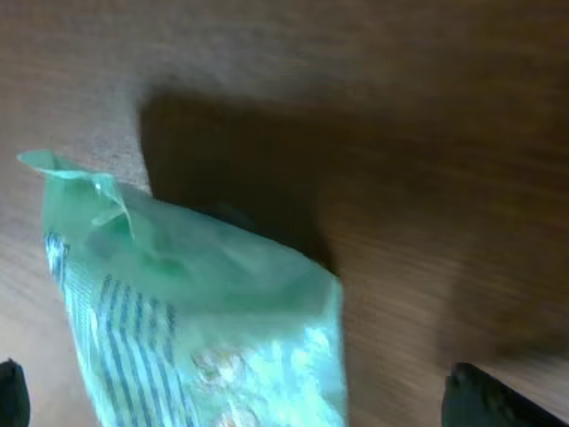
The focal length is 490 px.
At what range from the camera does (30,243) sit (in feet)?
0.590

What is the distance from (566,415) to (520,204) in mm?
45

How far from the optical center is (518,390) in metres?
0.103

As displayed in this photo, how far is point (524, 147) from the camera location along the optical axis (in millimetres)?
84

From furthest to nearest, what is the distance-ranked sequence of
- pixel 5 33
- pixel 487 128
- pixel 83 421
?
pixel 83 421 > pixel 5 33 > pixel 487 128

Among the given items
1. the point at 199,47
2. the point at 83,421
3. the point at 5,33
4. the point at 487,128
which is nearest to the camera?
the point at 487,128

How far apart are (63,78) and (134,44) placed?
0.104 feet

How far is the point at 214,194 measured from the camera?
121 mm

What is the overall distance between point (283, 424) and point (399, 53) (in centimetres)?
7.7

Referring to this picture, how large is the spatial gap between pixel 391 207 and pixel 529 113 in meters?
0.029

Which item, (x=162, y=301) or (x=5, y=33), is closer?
(x=162, y=301)

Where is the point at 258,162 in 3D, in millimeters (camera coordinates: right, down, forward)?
(-6, -12, 111)

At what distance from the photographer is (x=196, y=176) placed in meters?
0.122

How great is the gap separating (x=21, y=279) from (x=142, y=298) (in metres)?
0.131

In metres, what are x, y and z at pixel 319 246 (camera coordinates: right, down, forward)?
(0.008, 0.007, 0.112)

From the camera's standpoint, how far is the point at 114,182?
112mm

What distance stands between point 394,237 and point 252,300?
0.104ft

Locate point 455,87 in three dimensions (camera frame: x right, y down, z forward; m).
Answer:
(0.028, -0.021, 0.085)

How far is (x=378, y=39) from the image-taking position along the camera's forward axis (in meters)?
0.088

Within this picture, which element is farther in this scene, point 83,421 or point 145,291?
point 83,421

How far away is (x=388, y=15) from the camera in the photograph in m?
0.085

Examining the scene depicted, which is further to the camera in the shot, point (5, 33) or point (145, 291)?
point (5, 33)

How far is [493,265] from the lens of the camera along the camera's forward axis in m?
0.095
